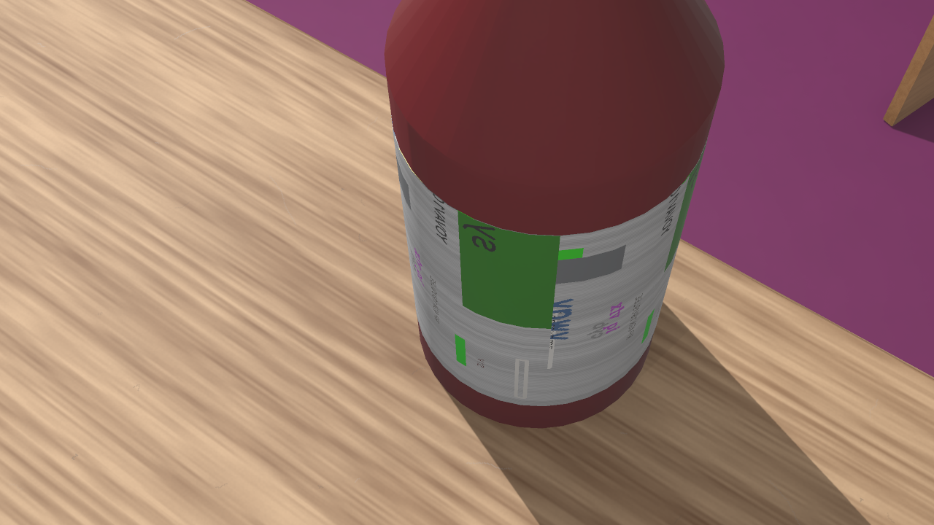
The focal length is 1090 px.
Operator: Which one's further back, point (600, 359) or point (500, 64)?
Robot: Point (600, 359) is further away.
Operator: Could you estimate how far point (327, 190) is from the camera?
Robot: It's about 333 mm away.
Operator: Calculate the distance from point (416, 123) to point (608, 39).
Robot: Looks like 40 mm.
